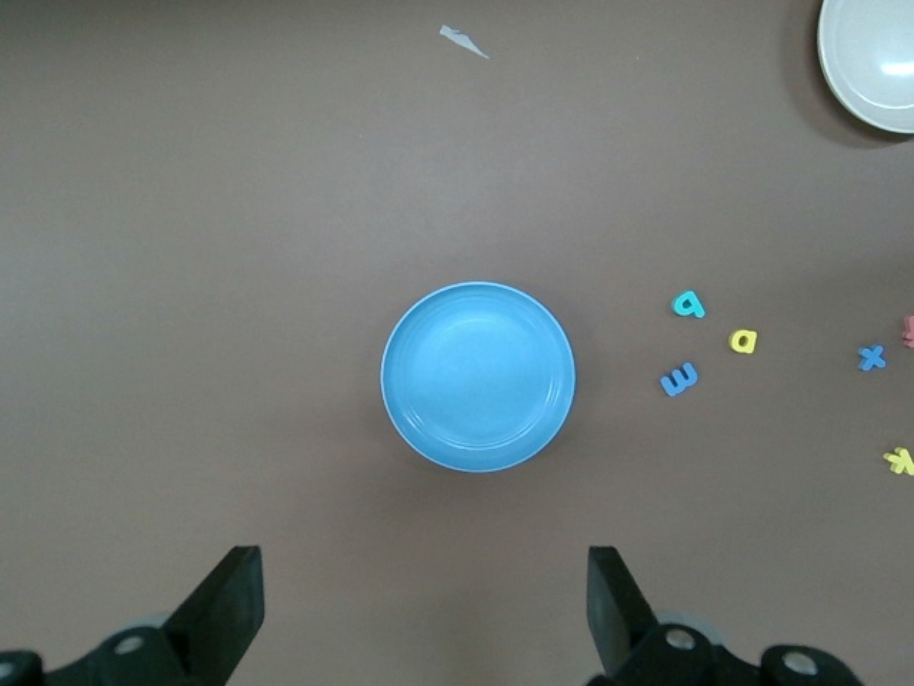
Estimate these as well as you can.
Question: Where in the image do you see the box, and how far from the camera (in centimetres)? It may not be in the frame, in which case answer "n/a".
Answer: n/a

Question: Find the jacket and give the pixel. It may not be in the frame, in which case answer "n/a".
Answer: n/a

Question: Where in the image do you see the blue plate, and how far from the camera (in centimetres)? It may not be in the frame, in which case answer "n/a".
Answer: (x=476, y=375), 58.3 centimeters

